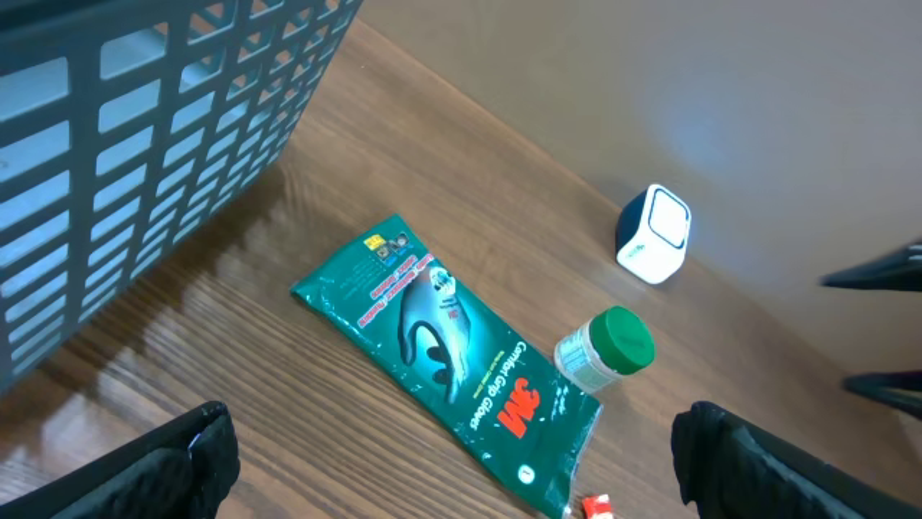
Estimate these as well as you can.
**After spinning the image a half circle, would the grey grid lie right or left of centre?**
right

**Someone sees this photo directly on a screen. Which half, right or left, should they look at to find the grey grid?**
left

**Suppose a depth-based mist overlay is applied to the picture. Which of the grey grid or the pack would be hidden more by the mist?**
the pack

**From the camera's view, which side of the gripper is the pack on, left or right?**
right

